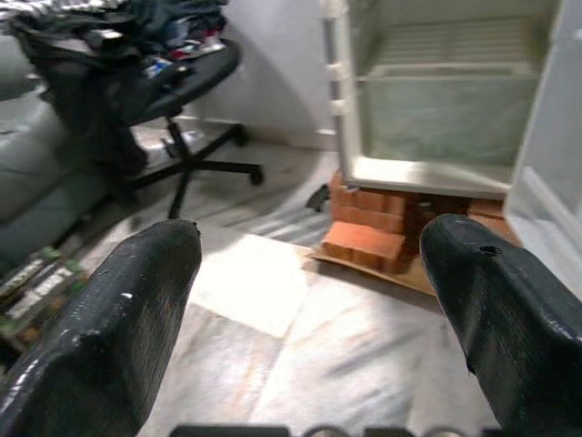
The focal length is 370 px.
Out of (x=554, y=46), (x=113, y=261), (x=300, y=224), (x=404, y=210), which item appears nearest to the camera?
(x=113, y=261)

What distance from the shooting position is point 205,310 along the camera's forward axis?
1.033 metres

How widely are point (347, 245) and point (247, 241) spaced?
1.138 ft

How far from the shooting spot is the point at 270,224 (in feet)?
4.024

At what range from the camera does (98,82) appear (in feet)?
3.064

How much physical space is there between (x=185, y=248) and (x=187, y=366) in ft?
3.091

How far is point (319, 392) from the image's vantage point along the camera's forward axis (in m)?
0.819

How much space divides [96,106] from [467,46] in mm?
911

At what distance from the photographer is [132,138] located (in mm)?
1034

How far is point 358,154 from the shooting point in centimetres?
96.0

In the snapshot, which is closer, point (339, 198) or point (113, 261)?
point (113, 261)

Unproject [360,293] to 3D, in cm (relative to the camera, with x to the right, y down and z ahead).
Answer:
(17.1, 20.3, 97.3)

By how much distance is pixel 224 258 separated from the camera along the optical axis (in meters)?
1.162

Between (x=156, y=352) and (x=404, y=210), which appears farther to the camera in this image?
(x=404, y=210)

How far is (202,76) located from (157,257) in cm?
110.2

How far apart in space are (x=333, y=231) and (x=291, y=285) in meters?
0.194

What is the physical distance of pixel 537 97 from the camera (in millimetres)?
561

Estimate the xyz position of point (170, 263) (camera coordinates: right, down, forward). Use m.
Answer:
(-0.028, 0.010, 0.081)

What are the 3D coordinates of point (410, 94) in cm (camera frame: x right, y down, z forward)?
(26.1, -27.9, 83.6)

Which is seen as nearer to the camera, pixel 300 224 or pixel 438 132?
pixel 438 132

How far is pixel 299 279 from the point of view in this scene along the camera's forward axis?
3.428 feet

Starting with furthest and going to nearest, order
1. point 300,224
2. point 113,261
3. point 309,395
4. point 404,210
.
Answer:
point 300,224 > point 404,210 > point 309,395 > point 113,261

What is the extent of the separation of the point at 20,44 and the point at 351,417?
1176 millimetres
